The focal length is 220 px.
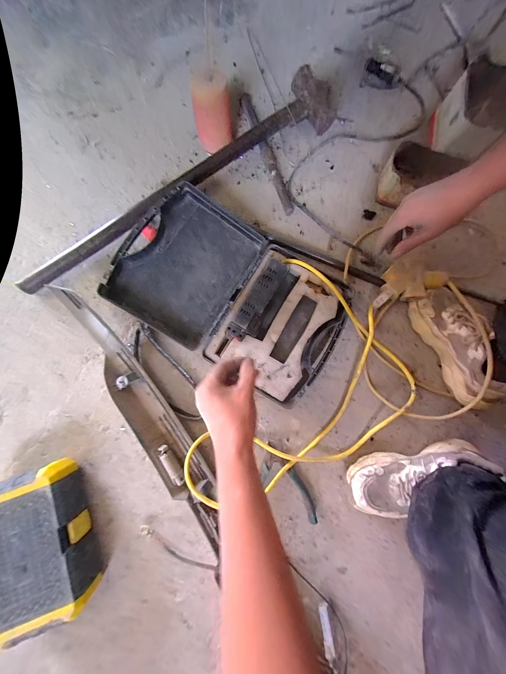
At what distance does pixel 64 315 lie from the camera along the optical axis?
0.48 metres

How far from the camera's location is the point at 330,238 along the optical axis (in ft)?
1.68

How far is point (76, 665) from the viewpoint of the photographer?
14.93 inches

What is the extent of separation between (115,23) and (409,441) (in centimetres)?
138.4

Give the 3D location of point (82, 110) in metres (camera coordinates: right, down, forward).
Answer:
(-0.473, -0.629, 0.598)

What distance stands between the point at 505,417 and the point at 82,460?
92.5 cm

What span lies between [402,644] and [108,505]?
23.97 inches

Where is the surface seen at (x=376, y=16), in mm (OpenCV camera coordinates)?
(379, -984, 662)

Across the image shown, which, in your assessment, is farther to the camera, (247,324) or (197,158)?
(197,158)

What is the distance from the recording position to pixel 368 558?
424mm

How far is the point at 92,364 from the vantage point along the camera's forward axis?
463 millimetres

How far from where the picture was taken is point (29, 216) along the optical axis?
0.52 metres

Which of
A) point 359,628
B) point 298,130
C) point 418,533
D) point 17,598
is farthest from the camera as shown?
point 298,130

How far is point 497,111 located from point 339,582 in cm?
103.8

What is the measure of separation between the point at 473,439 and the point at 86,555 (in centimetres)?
80.1

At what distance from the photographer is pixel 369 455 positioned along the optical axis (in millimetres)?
448

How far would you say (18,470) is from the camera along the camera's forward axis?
1.376 feet

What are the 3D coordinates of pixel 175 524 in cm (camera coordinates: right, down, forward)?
(-15.2, 36.7, 42.3)

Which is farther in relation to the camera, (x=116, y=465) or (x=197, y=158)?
(x=197, y=158)

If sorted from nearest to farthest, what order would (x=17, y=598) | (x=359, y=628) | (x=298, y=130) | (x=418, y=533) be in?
(x=418, y=533) < (x=17, y=598) < (x=359, y=628) < (x=298, y=130)

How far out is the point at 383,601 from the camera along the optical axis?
416 mm

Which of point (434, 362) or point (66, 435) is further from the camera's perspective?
point (434, 362)

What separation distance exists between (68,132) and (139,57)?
1.083 ft
